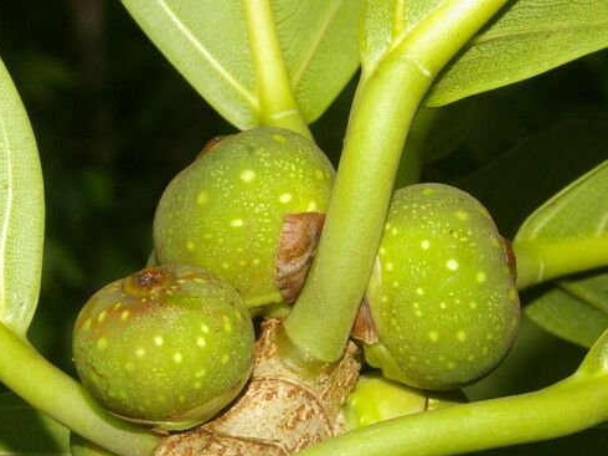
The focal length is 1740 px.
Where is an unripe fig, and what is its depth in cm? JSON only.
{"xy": [439, 291], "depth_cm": 17.8}
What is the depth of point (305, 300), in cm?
17.8
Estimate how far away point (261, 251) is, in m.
0.181
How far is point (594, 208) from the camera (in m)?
0.201
